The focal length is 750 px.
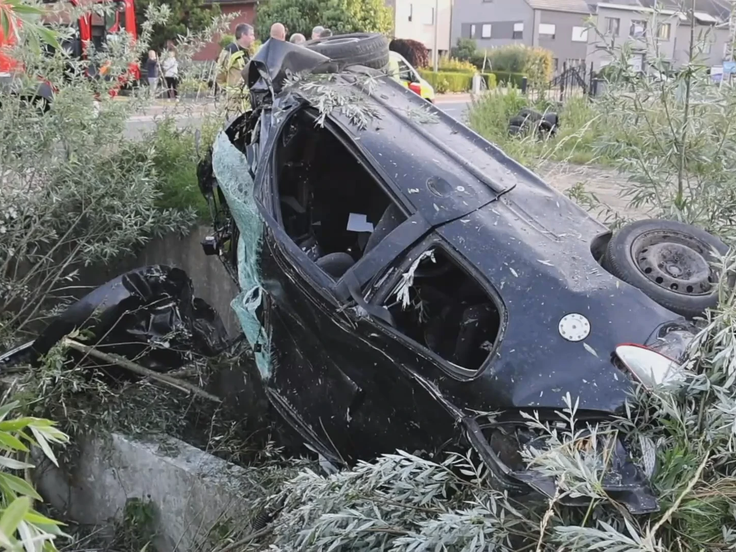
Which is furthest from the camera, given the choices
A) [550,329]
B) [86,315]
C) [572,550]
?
[86,315]

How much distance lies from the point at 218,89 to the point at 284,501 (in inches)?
169

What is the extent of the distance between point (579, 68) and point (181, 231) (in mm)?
17682

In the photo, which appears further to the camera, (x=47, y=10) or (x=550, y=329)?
(x=550, y=329)

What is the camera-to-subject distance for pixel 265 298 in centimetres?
380

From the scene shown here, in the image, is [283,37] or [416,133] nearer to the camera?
[416,133]

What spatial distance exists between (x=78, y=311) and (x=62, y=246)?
1473 millimetres

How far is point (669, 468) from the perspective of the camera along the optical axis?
2.39 m

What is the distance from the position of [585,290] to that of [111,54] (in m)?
4.55

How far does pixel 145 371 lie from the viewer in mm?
4850

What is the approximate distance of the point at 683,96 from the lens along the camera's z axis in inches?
154

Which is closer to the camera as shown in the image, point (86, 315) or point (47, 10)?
point (47, 10)

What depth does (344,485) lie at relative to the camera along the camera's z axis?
2.82 metres

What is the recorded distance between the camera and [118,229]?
576cm

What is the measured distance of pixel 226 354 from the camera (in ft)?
16.4

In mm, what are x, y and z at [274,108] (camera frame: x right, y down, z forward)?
(-495, -890, 3995)

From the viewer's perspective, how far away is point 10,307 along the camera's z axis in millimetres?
5817

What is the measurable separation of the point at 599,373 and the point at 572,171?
184 inches

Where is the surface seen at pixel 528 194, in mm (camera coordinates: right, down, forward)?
(732, -373, 3450)

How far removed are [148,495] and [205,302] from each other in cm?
146

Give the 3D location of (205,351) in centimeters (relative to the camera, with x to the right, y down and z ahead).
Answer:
(-107, 50, 497)

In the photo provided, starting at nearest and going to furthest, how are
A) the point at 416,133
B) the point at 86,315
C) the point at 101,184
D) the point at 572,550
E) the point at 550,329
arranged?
the point at 572,550 < the point at 550,329 < the point at 416,133 < the point at 86,315 < the point at 101,184

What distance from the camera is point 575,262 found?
301 centimetres
